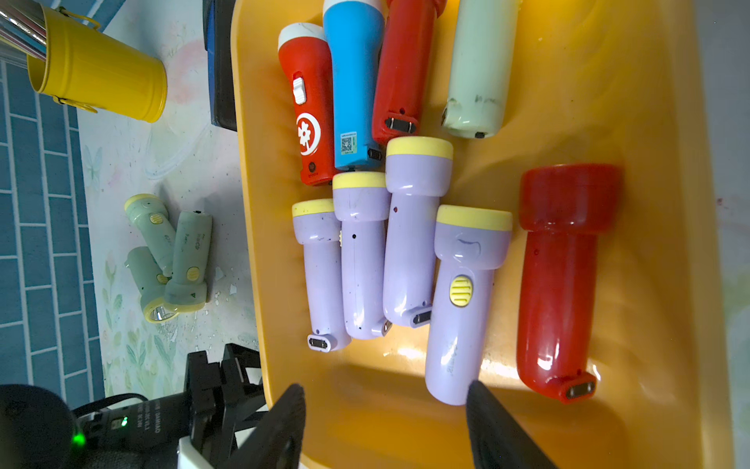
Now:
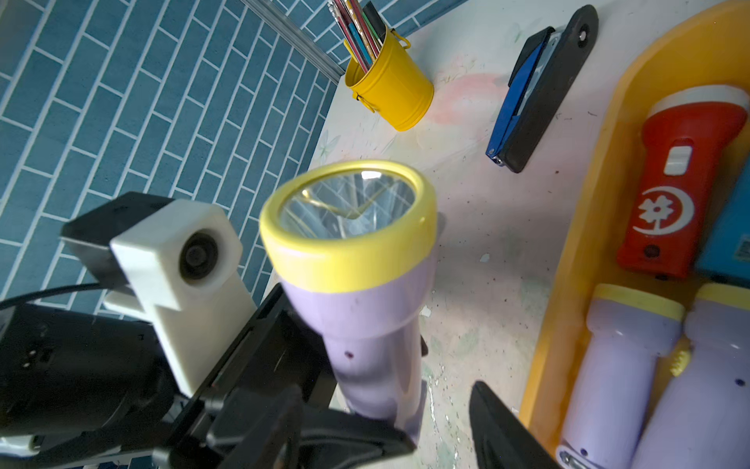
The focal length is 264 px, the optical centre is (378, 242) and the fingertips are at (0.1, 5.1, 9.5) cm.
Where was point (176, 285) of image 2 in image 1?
out of view
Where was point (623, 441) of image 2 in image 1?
[334, 307]
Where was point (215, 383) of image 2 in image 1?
out of view
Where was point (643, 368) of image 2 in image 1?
[328, 253]
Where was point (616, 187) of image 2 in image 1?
[284, 127]
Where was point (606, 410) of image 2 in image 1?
[321, 294]
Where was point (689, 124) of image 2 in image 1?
[293, 59]
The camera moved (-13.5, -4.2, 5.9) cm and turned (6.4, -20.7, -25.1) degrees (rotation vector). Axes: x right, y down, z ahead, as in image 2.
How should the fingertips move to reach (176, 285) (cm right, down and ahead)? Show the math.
Same point in image 1: out of view, so can't triangulate
Depth by eye ≈ 10.1 cm
Right of the camera ≈ -7.8 cm
Down from the camera ≈ 1.5 cm
Offset = (right, down, depth) - fingertips = (-7.8, 1.5, 10.1) - (0.1, 5.1, 9.5) = (-7.9, -3.6, 0.6) cm
Between the fingers? no
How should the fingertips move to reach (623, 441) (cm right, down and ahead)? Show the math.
Same point in image 1: (334, 307)
Lens distortion: small
With the camera's turn undone = (334, 307) rotated by (-6.4, 20.7, 25.1) degrees = (397, 333)
Shift in x = 397 - 623 = -226 px
Pixels from centre = 397 - 378 = 19 px
Depth = (focal length * move right - pixels from centre * move ahead) / shift = (264 * (-13.5) - 19 * 5.9) / (-226) = (-3564 - 112.1) / (-226) = -3676.1 / (-226) = 16.3 cm
Right of the camera ≈ 15.2 cm
Down from the camera ≈ 11.5 cm
Offset = (right, down, depth) - fingertips = (15.2, 11.5, 16.3) - (0.1, 5.1, 9.5) = (15.1, 6.4, 6.8) cm
Between the fingers? no
